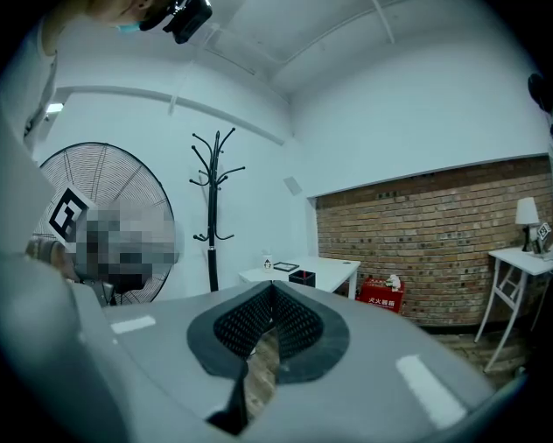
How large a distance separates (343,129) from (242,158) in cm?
102.8

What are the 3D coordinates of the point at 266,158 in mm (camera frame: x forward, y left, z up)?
(1278, 103, 645)

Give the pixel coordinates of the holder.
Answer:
[302,277]

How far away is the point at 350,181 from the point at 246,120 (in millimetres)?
1131

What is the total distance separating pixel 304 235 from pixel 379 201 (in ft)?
2.621

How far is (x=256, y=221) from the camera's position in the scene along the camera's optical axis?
1146mm

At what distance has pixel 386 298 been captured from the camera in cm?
76.9

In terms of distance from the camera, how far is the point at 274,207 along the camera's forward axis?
1295 millimetres

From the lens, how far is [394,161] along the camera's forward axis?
779 mm

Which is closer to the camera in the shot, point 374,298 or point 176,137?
point 176,137

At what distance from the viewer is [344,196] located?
49.13 inches

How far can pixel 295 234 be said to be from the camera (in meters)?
1.466

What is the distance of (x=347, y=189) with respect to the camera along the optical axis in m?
1.135

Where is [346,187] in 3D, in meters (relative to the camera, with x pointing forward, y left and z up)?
(1.098, -0.641, 0.304)

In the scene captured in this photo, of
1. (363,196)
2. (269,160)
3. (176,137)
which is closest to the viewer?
(176,137)

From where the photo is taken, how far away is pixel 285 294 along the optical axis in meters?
0.090

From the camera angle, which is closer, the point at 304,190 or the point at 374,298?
the point at 374,298

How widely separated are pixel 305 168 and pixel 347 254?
1029mm
